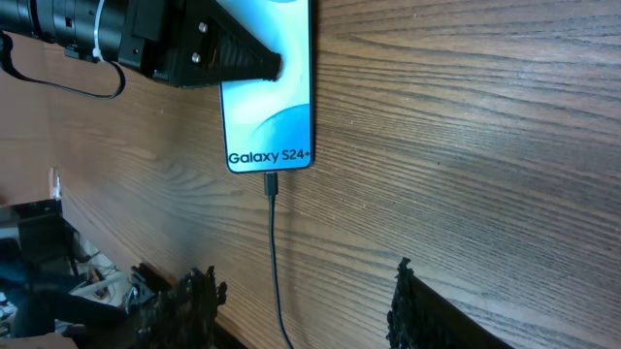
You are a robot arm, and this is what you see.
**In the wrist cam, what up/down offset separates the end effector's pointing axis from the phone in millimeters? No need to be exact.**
The phone is 11 mm up.

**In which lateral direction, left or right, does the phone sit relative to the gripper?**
Confirmed: left.

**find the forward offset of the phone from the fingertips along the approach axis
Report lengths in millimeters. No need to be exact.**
About 199 mm, forward only.

